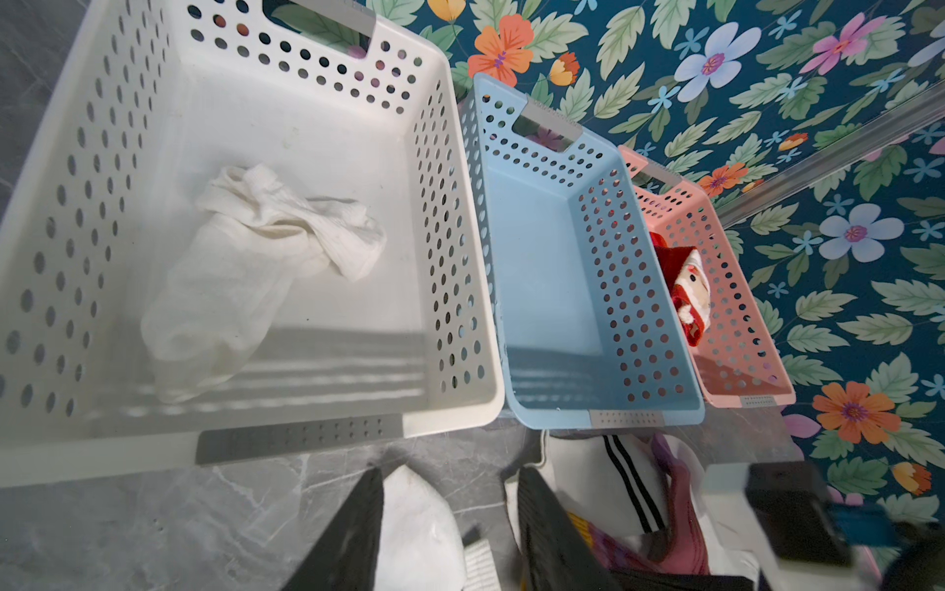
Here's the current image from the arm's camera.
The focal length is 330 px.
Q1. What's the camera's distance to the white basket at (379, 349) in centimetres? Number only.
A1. 24.9

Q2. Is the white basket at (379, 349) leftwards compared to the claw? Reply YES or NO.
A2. YES

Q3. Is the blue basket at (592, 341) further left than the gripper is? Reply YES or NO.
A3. NO

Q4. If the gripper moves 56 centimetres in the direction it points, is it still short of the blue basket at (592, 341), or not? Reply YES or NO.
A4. NO

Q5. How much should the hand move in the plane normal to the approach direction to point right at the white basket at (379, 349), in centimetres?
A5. 5.8 to the left and 5.8 down

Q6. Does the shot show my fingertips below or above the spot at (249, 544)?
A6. above

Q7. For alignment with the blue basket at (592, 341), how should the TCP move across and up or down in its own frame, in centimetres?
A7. 15.2 to the right and 12.2 down

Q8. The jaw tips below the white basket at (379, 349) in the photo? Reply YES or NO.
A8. YES

